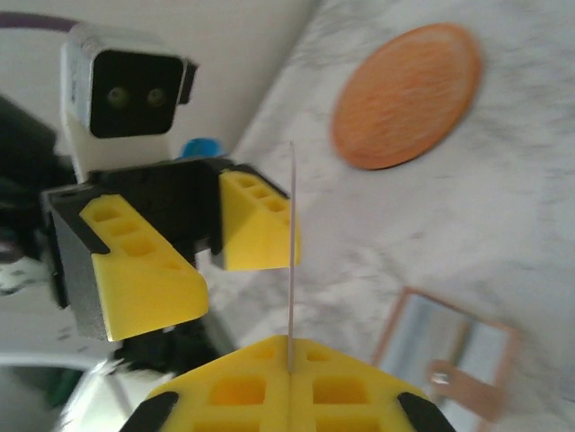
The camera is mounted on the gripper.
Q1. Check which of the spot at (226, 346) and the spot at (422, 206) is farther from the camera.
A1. The spot at (226, 346)

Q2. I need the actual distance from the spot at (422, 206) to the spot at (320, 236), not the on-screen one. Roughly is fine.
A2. Approx. 15 centimetres

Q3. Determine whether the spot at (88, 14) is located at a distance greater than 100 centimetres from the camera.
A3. No

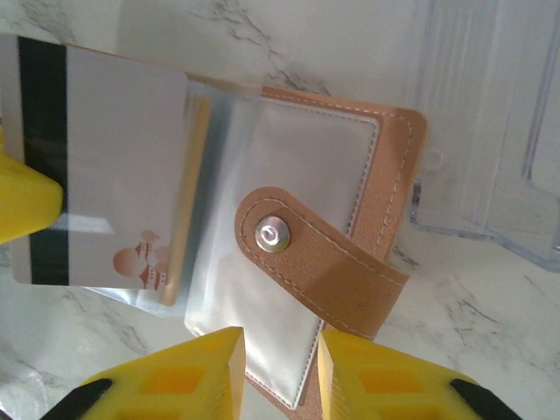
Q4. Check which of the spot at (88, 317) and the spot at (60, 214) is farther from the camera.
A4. The spot at (88, 317)

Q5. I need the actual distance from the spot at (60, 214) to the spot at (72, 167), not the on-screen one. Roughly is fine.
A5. Approx. 2 centimetres

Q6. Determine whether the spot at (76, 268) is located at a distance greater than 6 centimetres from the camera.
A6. Yes

